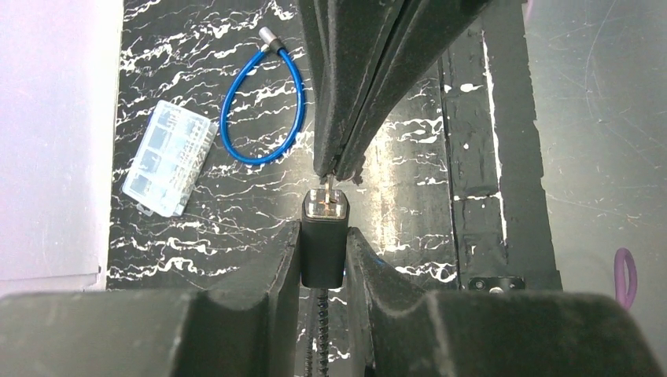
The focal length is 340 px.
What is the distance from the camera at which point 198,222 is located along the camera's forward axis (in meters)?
0.650

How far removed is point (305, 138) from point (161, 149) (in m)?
0.290

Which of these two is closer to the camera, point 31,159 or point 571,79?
point 571,79

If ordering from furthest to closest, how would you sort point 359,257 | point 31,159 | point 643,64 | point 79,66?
point 79,66, point 31,159, point 643,64, point 359,257

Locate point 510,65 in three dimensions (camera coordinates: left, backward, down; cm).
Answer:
(-26.6, -48.9, -18.3)

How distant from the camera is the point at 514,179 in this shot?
0.469 m

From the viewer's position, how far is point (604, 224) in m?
0.426

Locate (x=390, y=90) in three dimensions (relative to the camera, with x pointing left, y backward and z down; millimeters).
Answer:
(-18, -97, -29)

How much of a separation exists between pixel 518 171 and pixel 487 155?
1.83 inches

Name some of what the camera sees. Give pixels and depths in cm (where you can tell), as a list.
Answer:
- key [329, 182]: 13.2 cm
- clear compartment box [167, 157]
- black lock [323, 251]: 12.9 cm

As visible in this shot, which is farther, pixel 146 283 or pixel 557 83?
pixel 146 283

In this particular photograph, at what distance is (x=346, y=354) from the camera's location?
51.9 centimetres

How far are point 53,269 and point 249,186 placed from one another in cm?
42.1

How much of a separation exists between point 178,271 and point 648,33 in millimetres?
817

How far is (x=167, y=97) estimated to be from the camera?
28.53 inches

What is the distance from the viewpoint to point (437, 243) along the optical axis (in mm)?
493

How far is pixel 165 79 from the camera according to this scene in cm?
73.3

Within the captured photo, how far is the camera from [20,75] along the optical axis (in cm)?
62.5
